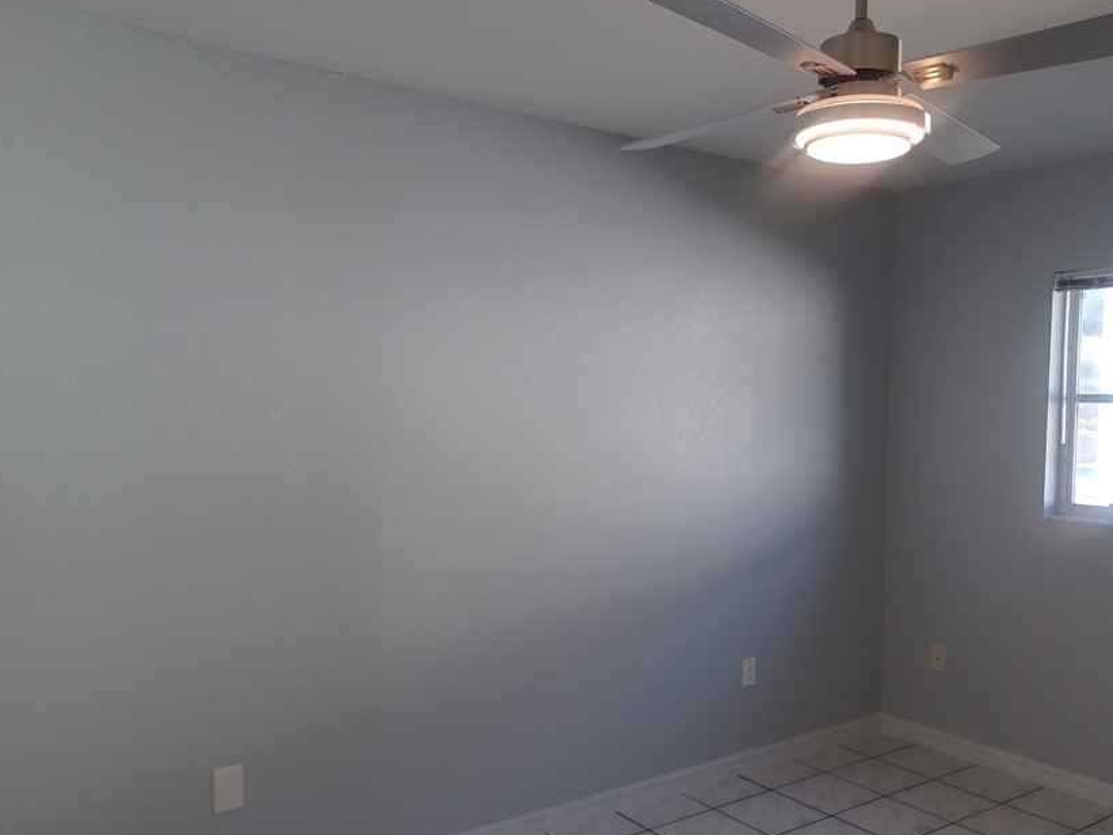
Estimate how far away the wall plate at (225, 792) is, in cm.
279.2
